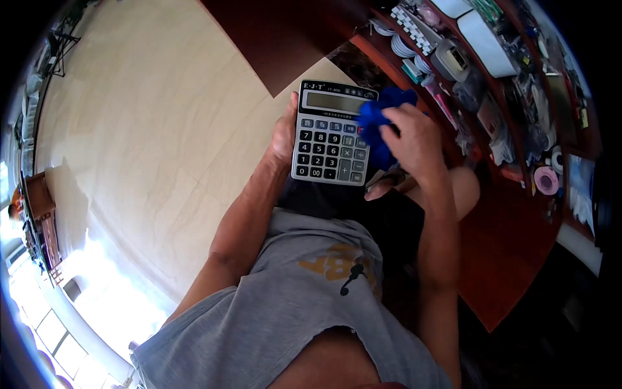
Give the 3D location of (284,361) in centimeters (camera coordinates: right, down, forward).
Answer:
(-1.9, 15.2, 14.4)

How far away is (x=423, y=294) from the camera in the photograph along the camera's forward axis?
0.283 m

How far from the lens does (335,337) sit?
18.7 centimetres

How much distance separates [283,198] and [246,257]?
5.48 inches

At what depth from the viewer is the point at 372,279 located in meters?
0.328

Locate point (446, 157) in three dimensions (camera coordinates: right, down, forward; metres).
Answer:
(0.657, -0.202, 0.738)

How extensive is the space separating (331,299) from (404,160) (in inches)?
8.44

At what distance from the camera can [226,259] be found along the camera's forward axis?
0.324 metres

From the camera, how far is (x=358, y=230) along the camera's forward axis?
15.93 inches

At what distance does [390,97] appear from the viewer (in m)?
0.289

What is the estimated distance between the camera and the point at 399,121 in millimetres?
243

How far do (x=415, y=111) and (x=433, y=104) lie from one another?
642 millimetres

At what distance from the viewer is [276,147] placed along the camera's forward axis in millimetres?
324

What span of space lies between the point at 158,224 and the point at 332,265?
3.336 ft

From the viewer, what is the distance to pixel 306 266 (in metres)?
0.322

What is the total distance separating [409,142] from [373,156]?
0.338 ft

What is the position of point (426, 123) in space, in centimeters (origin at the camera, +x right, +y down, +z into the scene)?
(16.5, -10.4, 21.9)

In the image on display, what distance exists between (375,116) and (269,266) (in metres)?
0.309
